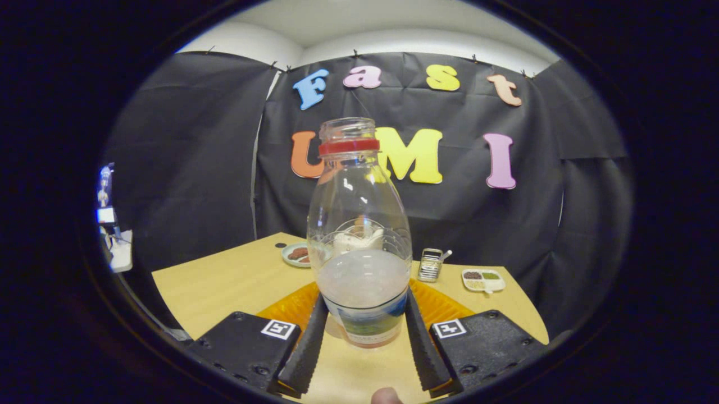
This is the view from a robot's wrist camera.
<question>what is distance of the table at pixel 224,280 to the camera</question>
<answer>The camera's distance to the table at pixel 224,280 comes out to 42.4 centimetres.</answer>
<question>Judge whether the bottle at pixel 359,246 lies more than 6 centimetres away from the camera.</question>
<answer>yes</answer>
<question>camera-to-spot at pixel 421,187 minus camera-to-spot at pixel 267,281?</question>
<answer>Along the depth axis, the spot at pixel 421,187 lies beyond the spot at pixel 267,281 by 28.3 centimetres.</answer>
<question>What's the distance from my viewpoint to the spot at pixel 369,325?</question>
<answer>The distance between the lens and the spot at pixel 369,325 is 9.9 centimetres.</answer>
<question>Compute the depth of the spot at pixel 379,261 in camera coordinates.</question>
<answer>The camera's distance to the spot at pixel 379,261 comes out to 9.0 centimetres.</answer>
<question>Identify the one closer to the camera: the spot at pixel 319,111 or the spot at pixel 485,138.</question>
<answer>Between the spot at pixel 319,111 and the spot at pixel 485,138, the one more in the foreground is the spot at pixel 485,138.</answer>
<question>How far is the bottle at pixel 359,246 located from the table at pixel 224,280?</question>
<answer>A string stretched from the bottle at pixel 359,246 to the table at pixel 224,280 would measure 61.5 centimetres.</answer>
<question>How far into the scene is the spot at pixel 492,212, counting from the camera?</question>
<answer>The camera's distance to the spot at pixel 492,212 comes out to 65.3 centimetres.</answer>
